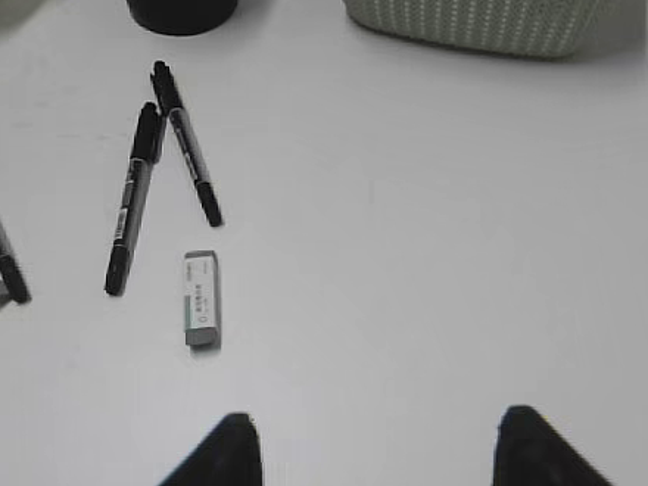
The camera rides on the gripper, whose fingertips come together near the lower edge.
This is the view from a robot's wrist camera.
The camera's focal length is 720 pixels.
Input: need to line up on the basket near x=535, y=24, how much each way
Roughly is fine. Say it as you would aloud.
Output: Right ten centimetres, up five centimetres.
Input: Work out how far the gripper fingertips are from the eraser near x=201, y=264. Roughly is fine. Say it as you would aloud.
Output: Twenty-seven centimetres.
Input: Fingertips: closer than 20 centimetres to the slim black pen near x=145, y=152?
Output: No.
Input: Estimate depth: the basket near x=535, y=24. Roughly is fine. Say it as you would aloud.
Output: Forty-five centimetres.
